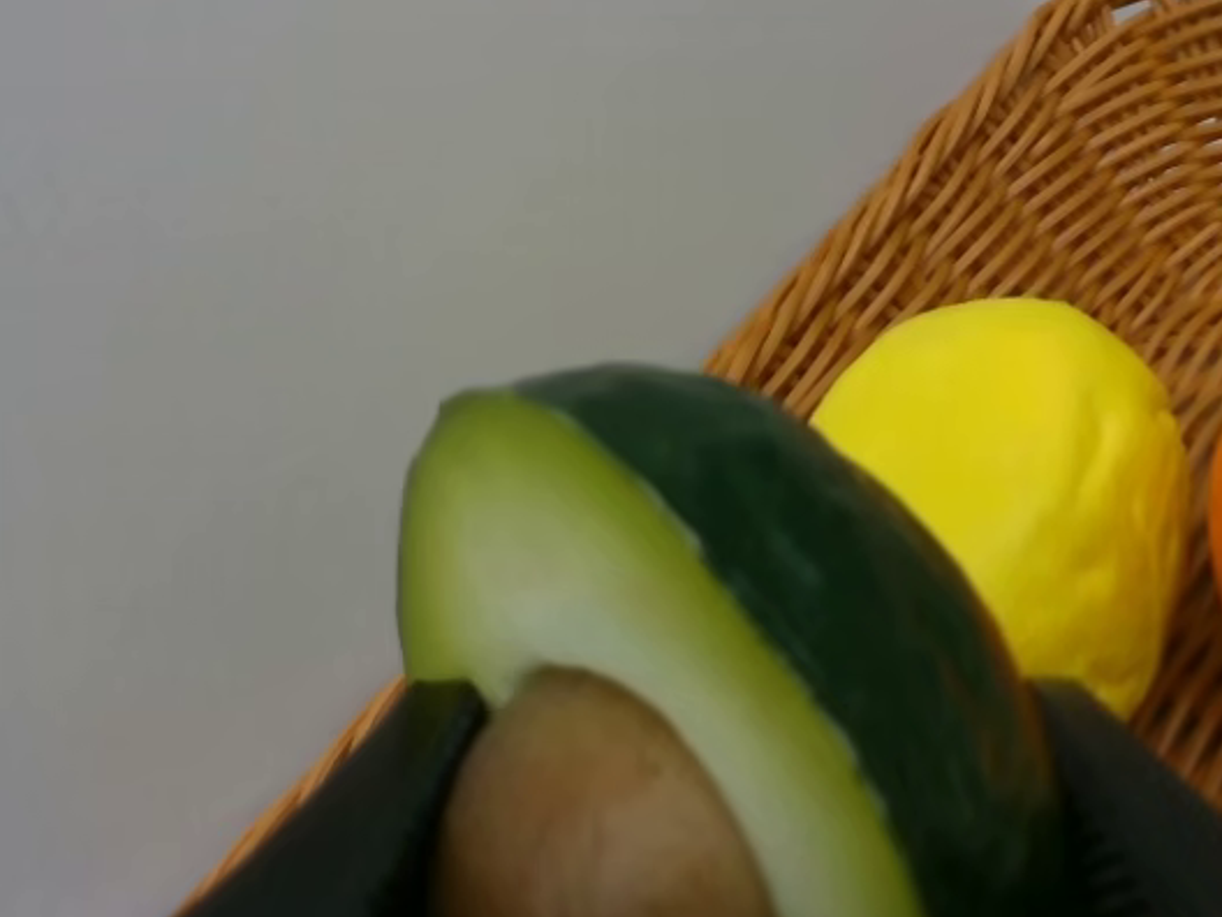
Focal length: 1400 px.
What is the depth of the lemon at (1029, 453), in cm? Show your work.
Actual size ~ 5.9 cm
Endpoints: (915, 317), (1169, 619)
Size in pixels = sqrt((1169 - 915)**2 + (619 - 317)**2) = 395 px
Distance from the camera = focal length * actual size / size in pixels = 1400 * 5.9 / 395 = 20.9 cm
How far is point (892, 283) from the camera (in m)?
0.26
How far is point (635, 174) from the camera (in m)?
0.24
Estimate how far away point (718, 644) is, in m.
0.08
